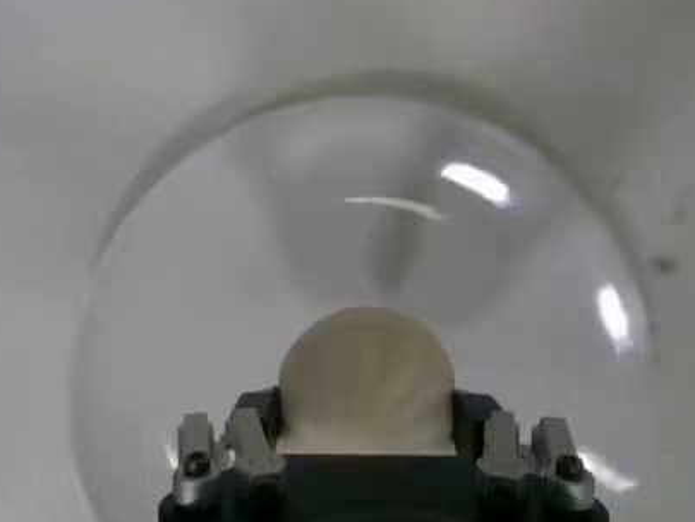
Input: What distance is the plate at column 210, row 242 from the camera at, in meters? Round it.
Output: 0.34 meters
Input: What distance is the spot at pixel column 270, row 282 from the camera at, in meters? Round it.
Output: 0.34 meters
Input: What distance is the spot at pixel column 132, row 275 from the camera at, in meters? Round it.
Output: 0.34 meters
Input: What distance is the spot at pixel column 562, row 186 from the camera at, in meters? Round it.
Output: 0.36 meters
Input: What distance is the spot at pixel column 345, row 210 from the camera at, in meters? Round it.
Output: 0.34 meters
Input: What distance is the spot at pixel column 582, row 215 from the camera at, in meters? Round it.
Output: 0.36 meters
